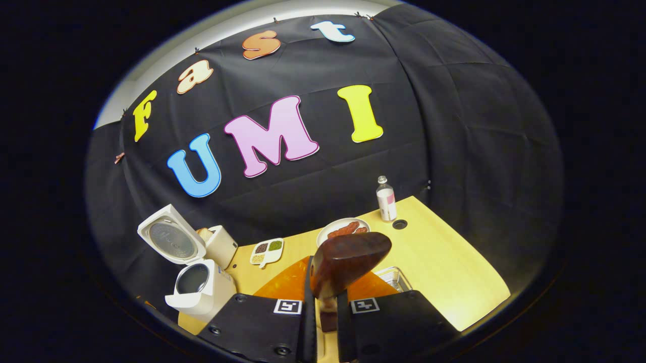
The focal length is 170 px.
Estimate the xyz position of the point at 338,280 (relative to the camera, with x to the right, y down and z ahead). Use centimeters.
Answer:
(0.7, 5.1, 6.4)

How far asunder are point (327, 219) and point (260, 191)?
1.210 ft

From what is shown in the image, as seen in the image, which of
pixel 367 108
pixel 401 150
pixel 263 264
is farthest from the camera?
pixel 401 150

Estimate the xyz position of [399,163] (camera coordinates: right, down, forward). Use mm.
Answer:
(398, -133, 774)

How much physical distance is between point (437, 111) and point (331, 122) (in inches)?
21.62

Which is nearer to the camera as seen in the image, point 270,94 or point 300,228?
point 270,94

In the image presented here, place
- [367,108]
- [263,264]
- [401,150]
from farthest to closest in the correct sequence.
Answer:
[401,150] → [367,108] → [263,264]

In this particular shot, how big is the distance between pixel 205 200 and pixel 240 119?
1.589 ft

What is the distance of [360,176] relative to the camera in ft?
2.48

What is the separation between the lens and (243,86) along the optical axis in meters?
0.52

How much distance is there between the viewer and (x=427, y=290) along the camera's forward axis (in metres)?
0.25

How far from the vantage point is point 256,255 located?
1.919 ft

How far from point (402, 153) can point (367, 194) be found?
1.038 feet

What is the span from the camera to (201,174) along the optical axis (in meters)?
0.61

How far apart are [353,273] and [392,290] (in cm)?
4.1

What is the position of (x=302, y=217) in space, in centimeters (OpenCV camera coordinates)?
(-10.7, 17.8, 78.2)

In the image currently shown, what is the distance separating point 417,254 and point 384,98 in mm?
765

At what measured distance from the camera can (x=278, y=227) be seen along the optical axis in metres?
0.78

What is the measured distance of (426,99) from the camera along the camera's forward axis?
1.946 feet

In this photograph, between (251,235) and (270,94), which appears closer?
(270,94)

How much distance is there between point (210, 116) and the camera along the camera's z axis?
0.53 metres

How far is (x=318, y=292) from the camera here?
2.91 inches

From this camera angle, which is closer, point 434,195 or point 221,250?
point 221,250
